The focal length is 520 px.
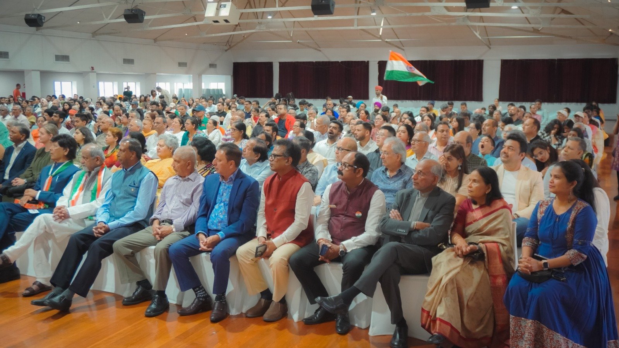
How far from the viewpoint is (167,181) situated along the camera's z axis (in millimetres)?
3861

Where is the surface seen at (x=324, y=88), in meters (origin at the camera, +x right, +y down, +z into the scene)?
(0.60, -3.54, 21.28)

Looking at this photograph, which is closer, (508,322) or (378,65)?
(508,322)

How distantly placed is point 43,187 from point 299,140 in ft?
7.28

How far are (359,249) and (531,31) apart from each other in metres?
15.2

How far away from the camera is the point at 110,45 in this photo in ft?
60.5

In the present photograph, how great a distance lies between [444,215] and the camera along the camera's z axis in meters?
3.00

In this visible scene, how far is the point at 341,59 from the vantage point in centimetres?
2069

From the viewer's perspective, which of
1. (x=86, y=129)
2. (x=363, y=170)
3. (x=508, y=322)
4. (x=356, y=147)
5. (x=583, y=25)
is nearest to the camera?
(x=508, y=322)

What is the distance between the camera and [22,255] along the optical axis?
4.20 meters

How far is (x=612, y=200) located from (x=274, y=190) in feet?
18.2

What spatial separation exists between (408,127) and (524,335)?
289 centimetres

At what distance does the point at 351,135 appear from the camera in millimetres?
6211

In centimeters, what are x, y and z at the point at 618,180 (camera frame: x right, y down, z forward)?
(425, 9, 710)

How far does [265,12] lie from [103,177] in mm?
14095

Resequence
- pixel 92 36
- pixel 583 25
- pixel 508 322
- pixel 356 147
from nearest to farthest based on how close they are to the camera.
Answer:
pixel 508 322, pixel 356 147, pixel 583 25, pixel 92 36

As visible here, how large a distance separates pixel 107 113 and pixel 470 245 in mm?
7801

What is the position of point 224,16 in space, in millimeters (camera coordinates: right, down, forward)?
(-1864, -3460, 11305)

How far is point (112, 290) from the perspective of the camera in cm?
385

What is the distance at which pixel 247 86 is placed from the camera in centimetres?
2289

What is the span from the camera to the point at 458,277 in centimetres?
277

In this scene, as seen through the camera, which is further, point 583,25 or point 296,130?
point 583,25

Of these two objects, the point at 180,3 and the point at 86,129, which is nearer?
the point at 86,129
